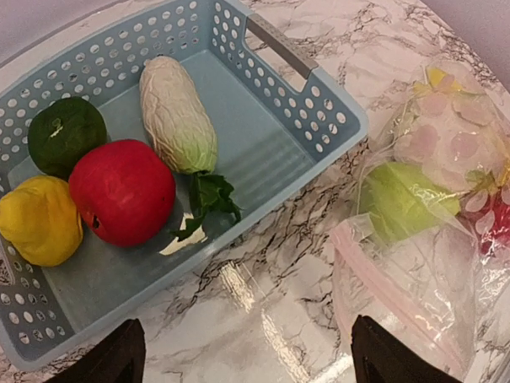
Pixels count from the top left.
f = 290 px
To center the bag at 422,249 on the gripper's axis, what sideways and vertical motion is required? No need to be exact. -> 180mm right; 71mm down.
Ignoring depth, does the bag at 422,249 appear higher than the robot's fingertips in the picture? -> Yes.
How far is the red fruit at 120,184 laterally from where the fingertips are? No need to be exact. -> 79mm left.
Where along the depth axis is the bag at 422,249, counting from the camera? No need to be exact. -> 248mm.
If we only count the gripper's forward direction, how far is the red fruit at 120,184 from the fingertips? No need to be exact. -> 89mm.
